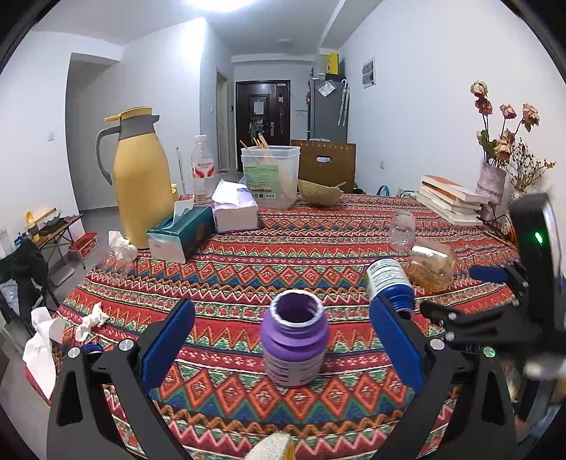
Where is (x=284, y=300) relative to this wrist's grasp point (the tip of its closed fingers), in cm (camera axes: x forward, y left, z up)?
(5.0, -0.3, -1.8)

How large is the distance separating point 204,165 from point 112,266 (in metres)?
0.352

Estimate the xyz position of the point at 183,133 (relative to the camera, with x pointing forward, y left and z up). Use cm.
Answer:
(232.6, 122.9, 132.3)

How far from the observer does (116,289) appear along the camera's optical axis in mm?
301

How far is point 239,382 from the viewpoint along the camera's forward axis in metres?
0.192

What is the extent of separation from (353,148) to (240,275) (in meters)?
1.143

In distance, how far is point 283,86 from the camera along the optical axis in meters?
3.890

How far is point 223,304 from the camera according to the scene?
299 millimetres

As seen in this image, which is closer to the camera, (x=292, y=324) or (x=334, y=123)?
(x=292, y=324)

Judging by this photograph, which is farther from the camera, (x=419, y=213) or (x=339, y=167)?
(x=339, y=167)

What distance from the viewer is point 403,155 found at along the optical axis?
4.845 ft

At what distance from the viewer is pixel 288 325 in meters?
0.152

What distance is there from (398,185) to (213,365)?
6.089 feet

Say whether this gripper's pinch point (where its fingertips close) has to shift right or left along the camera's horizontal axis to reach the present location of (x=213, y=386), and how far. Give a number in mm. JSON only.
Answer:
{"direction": "left", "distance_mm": 72}

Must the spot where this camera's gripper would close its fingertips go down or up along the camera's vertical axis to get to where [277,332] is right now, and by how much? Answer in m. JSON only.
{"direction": "down", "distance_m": 0.040}

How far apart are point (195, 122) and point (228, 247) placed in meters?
2.539

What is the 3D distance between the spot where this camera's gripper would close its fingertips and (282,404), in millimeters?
137

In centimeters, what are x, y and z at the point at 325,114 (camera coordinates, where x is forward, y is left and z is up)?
(273.3, -64.2, 177.9)

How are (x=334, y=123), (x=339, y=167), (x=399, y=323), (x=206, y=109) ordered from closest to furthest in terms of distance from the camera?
(x=399, y=323) → (x=339, y=167) → (x=206, y=109) → (x=334, y=123)

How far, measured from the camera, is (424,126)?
3.662 ft

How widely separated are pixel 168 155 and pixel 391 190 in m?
2.642

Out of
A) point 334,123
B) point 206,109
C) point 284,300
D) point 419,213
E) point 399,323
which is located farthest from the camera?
point 334,123

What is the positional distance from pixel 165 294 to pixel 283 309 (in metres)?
0.226

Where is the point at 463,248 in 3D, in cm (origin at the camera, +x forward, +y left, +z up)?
(42.7, -48.3, -2.8)

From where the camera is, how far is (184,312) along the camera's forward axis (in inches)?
3.95

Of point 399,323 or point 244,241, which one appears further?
point 244,241

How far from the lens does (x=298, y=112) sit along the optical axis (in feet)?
13.720
